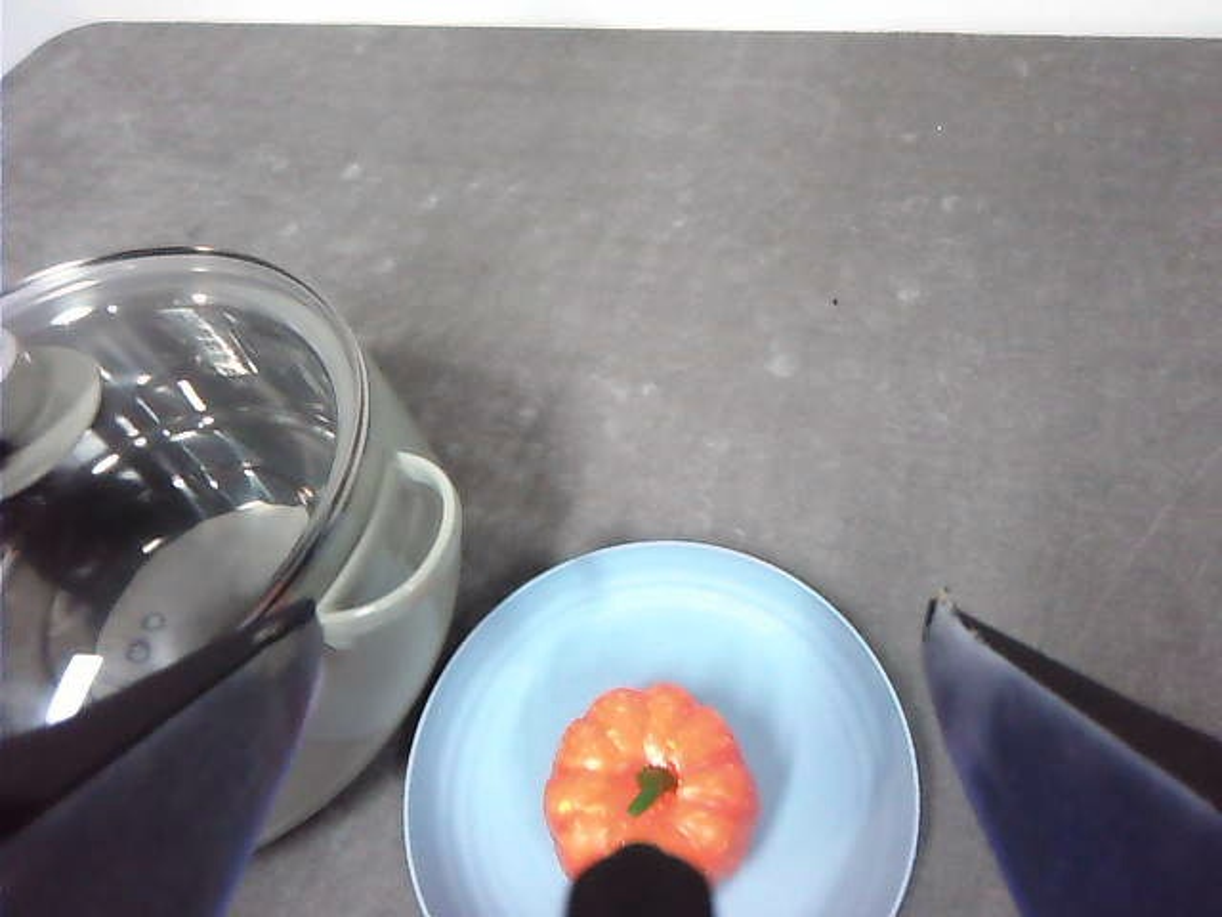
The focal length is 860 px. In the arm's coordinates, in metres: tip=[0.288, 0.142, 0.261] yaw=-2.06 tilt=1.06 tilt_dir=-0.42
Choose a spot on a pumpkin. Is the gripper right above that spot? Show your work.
Pumpkin: at (650, 774)
Spot straight below the gripper: below the picture
Gap right in the picture ≈ -0.009 m
Gap up in the picture ≈ 0.040 m
Picture right, in the arm's axes = (cos(yaw), sin(yaw)) = (cos(-2.06), sin(-2.06)) = (-0.470, -0.883)
Picture up, in the arm's axes = (-sin(yaw), cos(yaw)) = (0.883, -0.470)
Move = gap right × picture right + gap up × picture up = -0.009 × (-0.470, -0.883) + 0.040 × (0.883, -0.470) = (0.040, -0.011) m
Goal = tip + move = (0.288, 0.142) + (0.040, -0.011) = (0.328, 0.131) m
Distance to move = √(0.040² + (-0.011)²) = 0.041 m
Lined up (within 0.02 m)? 0.041 ≥ 0.02, so no
